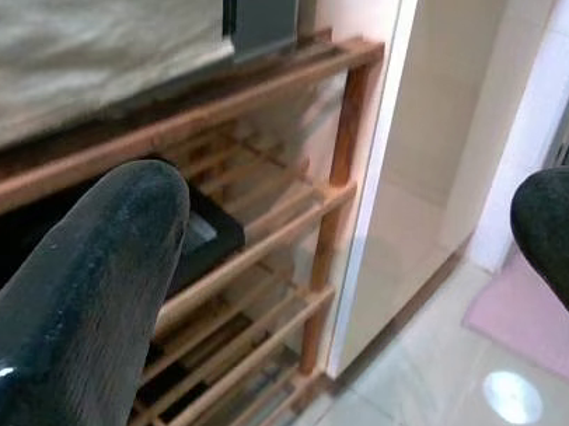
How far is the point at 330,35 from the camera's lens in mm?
620

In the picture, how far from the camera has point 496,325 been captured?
1.135 metres

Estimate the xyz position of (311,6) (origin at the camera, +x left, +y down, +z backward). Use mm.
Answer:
(-30, -231, -618)

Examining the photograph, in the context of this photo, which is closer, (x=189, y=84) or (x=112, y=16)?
(x=112, y=16)

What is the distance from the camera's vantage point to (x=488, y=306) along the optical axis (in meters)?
1.177

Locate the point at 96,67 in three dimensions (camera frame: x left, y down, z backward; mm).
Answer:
(117, -90, -352)

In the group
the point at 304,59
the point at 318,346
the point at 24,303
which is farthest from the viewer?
the point at 318,346

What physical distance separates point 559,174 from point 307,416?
934mm

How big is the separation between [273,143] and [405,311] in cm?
54.1

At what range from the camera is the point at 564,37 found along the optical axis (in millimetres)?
958

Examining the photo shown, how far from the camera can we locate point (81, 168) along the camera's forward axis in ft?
1.205

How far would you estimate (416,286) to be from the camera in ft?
3.461

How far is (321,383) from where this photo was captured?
3.295 ft

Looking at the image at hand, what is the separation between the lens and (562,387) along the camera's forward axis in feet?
3.407

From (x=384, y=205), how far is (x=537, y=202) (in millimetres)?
668

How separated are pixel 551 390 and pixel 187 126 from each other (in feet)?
2.980

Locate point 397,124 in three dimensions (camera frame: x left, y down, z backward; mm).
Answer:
(-133, -105, -658)

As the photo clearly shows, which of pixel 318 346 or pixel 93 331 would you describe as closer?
pixel 93 331

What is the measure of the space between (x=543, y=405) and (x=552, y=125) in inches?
19.88

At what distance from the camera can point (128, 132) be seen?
0.395 meters

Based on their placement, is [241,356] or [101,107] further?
[241,356]

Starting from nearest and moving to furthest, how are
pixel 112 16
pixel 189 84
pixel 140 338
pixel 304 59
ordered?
pixel 140 338 < pixel 112 16 < pixel 189 84 < pixel 304 59

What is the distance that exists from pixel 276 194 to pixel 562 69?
2.083ft
